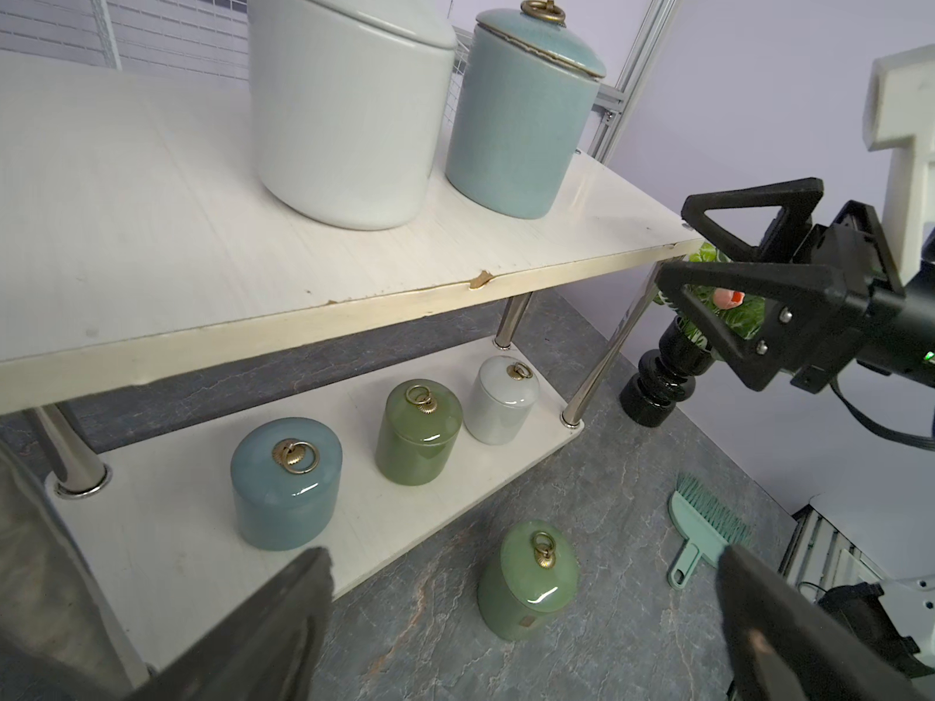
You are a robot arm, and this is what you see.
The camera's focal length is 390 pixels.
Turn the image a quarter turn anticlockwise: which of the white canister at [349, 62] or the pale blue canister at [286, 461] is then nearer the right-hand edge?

the pale blue canister

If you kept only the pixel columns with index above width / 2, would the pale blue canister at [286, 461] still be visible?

no

